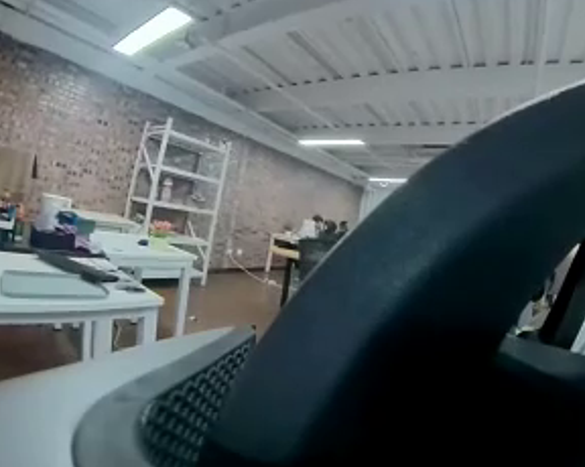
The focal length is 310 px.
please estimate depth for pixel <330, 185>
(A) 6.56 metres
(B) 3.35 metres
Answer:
A
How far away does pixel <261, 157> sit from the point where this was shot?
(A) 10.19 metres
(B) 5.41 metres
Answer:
B
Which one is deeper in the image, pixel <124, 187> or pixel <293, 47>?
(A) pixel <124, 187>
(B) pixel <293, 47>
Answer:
A
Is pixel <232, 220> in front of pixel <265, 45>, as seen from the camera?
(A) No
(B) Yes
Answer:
A
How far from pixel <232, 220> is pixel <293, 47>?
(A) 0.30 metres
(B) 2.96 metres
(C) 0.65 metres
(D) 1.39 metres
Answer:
B
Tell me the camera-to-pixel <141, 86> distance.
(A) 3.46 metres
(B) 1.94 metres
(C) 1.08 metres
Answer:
A
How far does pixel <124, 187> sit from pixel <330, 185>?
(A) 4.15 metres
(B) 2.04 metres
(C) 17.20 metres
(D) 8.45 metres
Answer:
A
